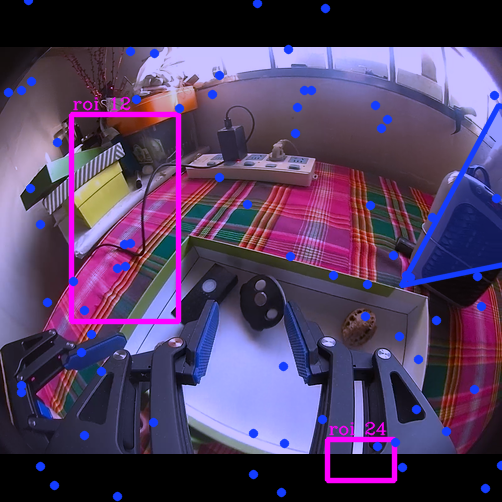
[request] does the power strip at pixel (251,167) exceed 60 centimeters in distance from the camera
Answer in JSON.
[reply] {"answer": false}
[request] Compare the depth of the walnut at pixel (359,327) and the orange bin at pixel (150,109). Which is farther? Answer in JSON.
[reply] {"answer": "orange bin"}
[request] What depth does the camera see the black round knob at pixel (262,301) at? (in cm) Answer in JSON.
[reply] {"answer_cm": 14.7}
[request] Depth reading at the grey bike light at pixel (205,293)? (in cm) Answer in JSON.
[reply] {"answer_cm": 16.0}
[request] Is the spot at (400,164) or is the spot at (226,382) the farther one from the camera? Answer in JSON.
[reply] {"answer": "spot at (400,164)"}
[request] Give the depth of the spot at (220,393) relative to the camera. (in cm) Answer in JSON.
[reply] {"answer_cm": 12.4}
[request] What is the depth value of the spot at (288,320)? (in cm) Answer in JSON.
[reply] {"answer_cm": 10.6}
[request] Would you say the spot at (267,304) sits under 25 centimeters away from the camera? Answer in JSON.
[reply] {"answer": true}
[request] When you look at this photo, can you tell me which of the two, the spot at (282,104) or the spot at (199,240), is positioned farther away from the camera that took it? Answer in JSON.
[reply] {"answer": "spot at (282,104)"}
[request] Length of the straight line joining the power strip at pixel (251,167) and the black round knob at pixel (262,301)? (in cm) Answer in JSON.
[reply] {"answer_cm": 24.9}
